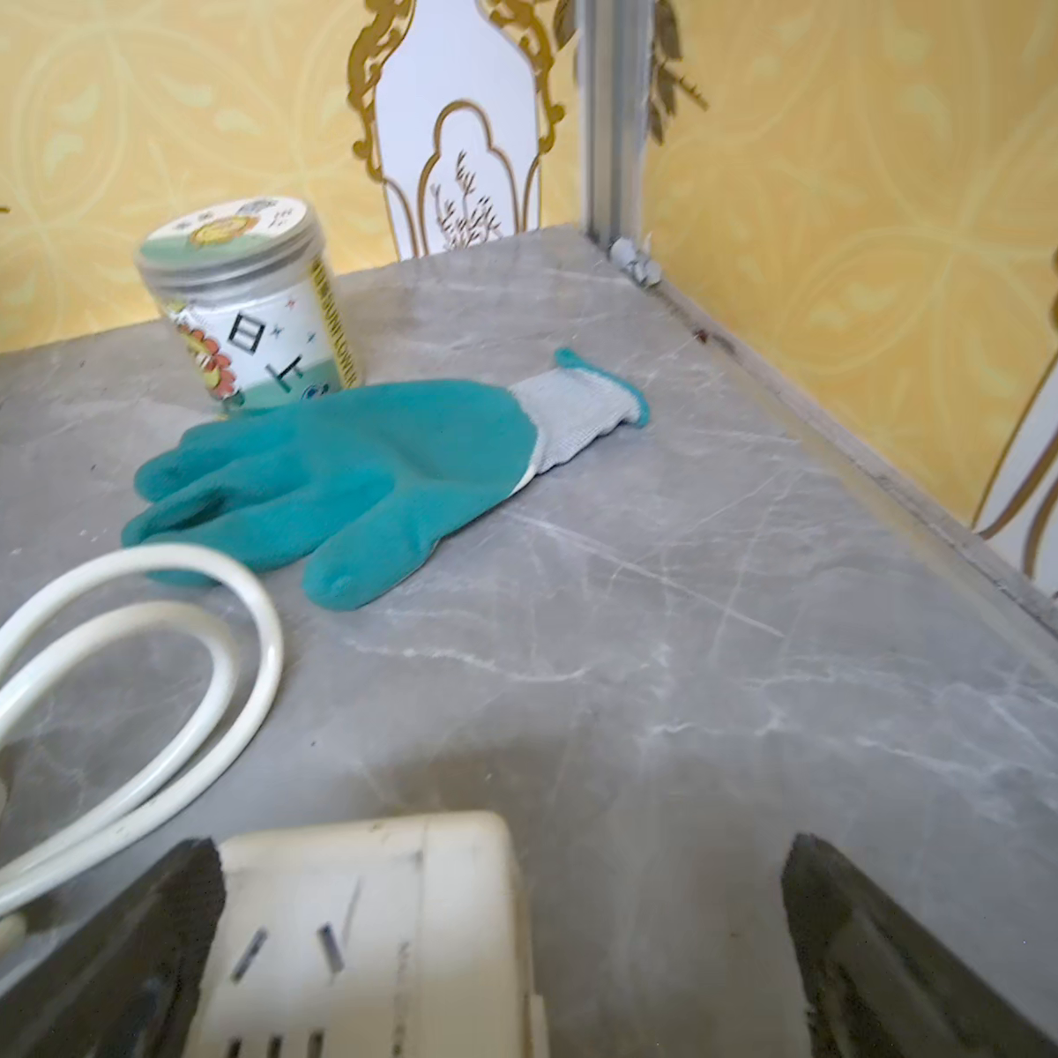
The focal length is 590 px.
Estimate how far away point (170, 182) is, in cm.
41.4
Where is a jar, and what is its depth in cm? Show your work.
Position in the image: (249, 301)
Opposite edges: (172, 322), (331, 284)
Size in the image = sqrt((331 - 172)**2 + (322 - 284)**2) = 163 px
Physical size ~ 7.3 cm
Distance = focal length * physical size / size in the image = 590 * 7.3 / 163 = 26.4 cm
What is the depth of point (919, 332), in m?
0.280
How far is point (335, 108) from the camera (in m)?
0.407
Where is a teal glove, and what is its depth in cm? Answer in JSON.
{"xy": [359, 478], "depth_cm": 24.9}
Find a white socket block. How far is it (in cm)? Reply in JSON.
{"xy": [368, 923], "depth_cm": 10.1}
